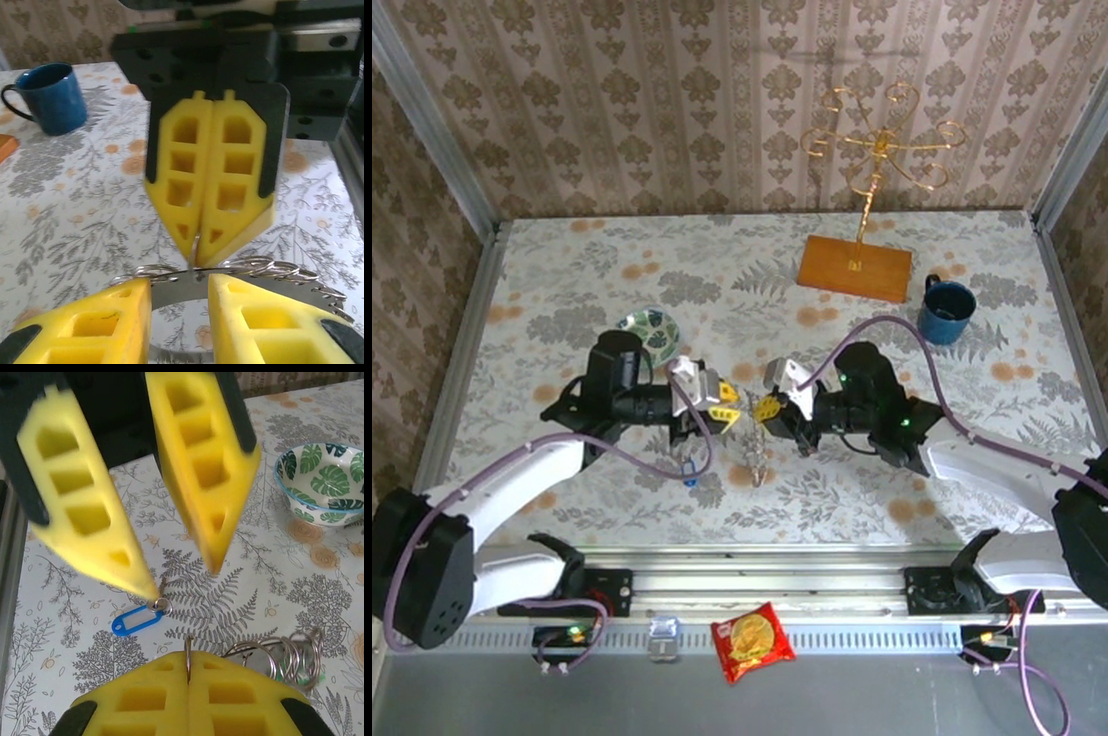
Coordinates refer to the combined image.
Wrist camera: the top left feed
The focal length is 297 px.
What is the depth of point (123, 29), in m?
0.66
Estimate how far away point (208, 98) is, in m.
0.11
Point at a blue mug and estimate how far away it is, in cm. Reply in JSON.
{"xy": [54, 102], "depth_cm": 43.2}
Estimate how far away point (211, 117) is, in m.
0.11
